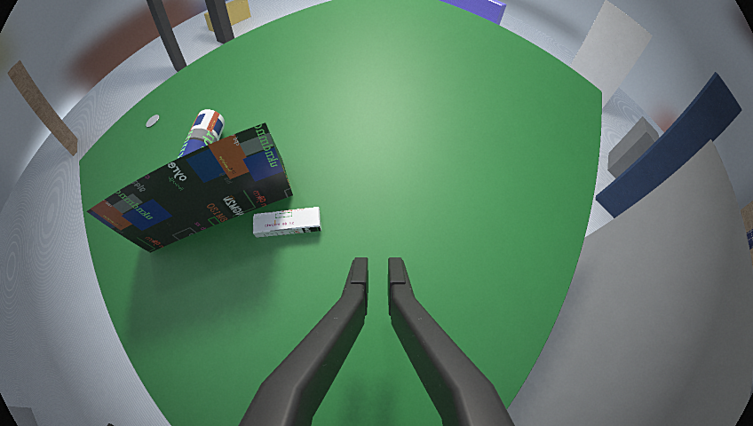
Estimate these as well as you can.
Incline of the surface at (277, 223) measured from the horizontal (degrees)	0
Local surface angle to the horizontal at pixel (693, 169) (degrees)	90
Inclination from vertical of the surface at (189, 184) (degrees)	0
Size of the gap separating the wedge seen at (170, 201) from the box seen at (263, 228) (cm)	1.0
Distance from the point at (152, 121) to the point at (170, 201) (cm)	22.2
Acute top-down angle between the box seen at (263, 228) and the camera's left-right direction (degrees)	9
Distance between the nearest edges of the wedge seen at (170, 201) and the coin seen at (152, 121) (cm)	15.0
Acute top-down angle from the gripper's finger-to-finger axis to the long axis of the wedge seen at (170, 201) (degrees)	24
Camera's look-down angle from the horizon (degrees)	63
